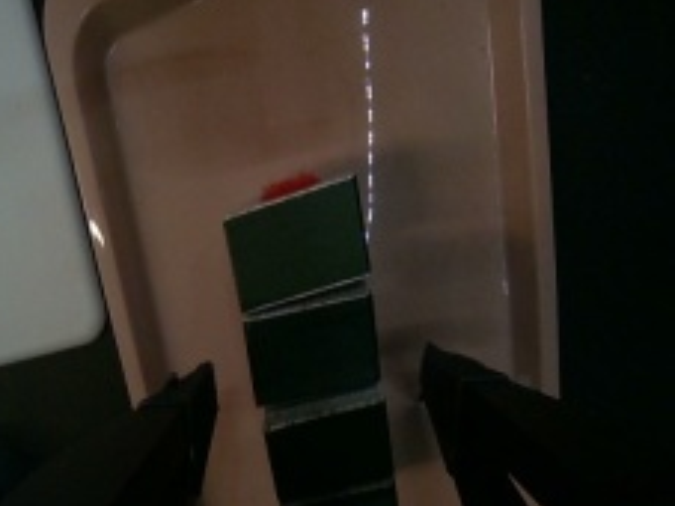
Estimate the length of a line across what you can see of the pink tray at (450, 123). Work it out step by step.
Physical span ≈ 16.3 cm
Edges: (115, 324), (555, 299)
Apparent span = sqrt((555 - 115)^2 + (324 - 299)^2) = 441 px
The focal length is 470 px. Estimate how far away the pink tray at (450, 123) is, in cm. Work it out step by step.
Distance = focal length * physical span / apparent span = 470 * 16.3 / 441 = 17.4 cm
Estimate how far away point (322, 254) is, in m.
0.133
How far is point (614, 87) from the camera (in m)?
0.167
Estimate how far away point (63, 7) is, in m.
0.152
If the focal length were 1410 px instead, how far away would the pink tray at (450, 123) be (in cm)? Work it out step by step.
Distance = focal length * physical span / apparent span = 1410 * 16.3 / 441 = 52.1 cm
